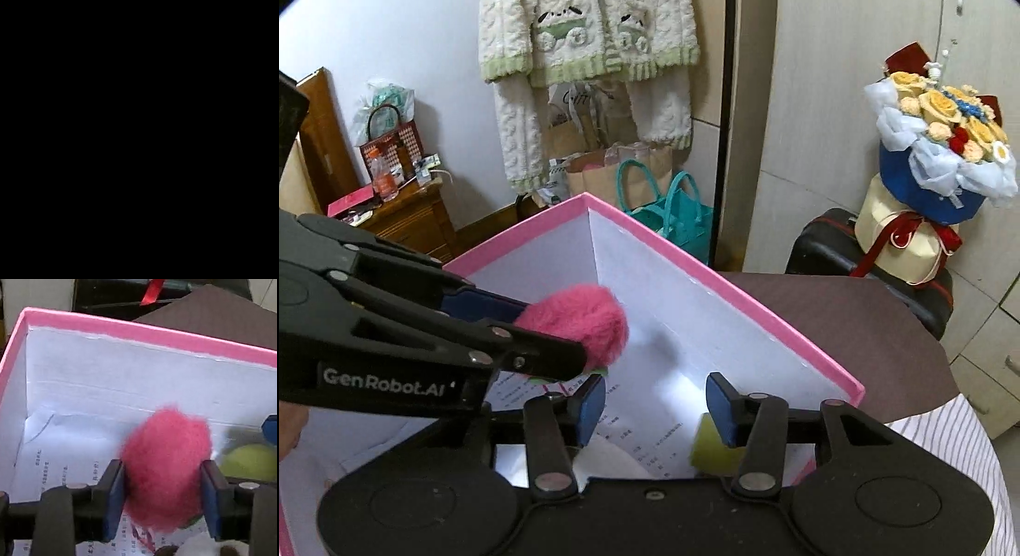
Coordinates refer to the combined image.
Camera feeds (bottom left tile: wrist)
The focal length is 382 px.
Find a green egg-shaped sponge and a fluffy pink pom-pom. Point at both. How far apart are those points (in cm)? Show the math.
Green egg-shaped sponge: pixel (251, 464), depth ≈ 24.8 cm
Fluffy pink pom-pom: pixel (166, 464), depth ≈ 13.9 cm
Gap in the image plane ≈ 6.5 cm
Depth gap = 24.8 - 13.9 = 10.9 cm
Straight-line distance = sqrt(gap in the image plane^2 + depth gap^2) = sqrt(6.5^2 + 10.9^2) = 12.7 cm
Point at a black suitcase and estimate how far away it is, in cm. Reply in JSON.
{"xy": [115, 280], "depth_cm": 67.0}
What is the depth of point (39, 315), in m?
0.187
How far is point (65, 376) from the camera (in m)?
0.221
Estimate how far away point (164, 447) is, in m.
0.142
